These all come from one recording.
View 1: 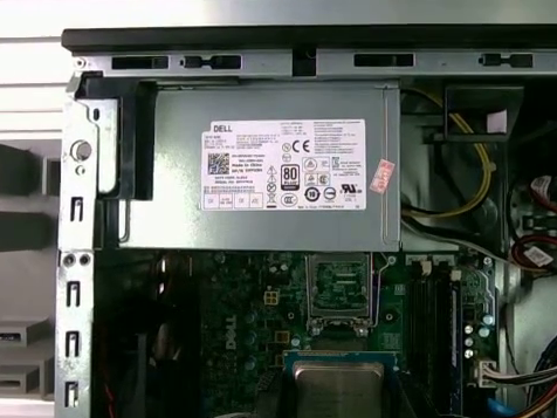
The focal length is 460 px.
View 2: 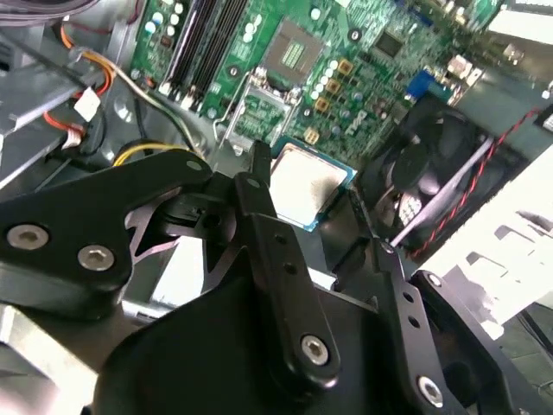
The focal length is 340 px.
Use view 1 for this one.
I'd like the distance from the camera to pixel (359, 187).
Looks like 21.4 cm.

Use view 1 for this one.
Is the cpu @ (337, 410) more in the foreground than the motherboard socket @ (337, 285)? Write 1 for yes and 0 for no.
1

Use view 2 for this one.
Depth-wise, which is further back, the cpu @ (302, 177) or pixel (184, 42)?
It would be pixel (184, 42).

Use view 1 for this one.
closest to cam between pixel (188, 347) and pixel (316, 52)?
Pixel (316, 52) sits closer.

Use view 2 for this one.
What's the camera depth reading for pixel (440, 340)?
Maybe 10.4 cm.

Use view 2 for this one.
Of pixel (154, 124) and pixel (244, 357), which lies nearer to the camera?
Pretty sure it's pixel (244, 357).

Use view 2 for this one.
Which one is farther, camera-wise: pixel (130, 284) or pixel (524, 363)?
Looks like pixel (524, 363).

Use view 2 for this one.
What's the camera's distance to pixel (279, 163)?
Maybe 14.3 cm.

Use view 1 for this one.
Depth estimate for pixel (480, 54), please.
Estimated at 20.0 cm.

